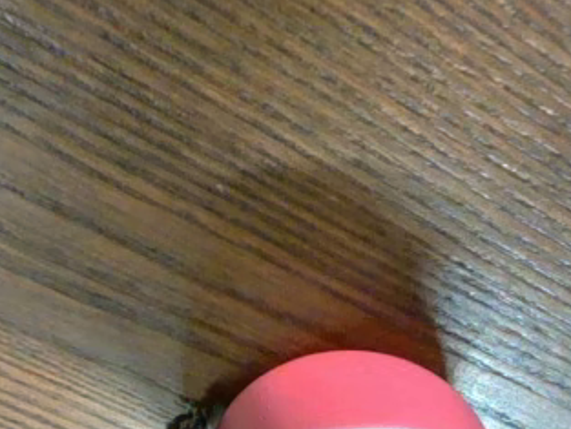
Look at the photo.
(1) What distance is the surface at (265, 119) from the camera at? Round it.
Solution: 8 centimetres
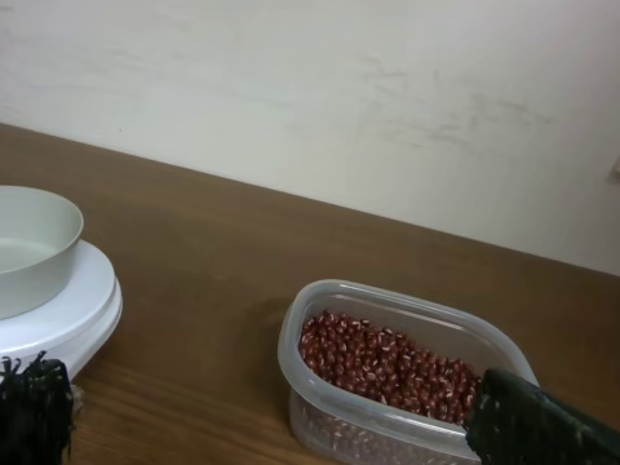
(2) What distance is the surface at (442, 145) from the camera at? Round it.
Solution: 58 centimetres
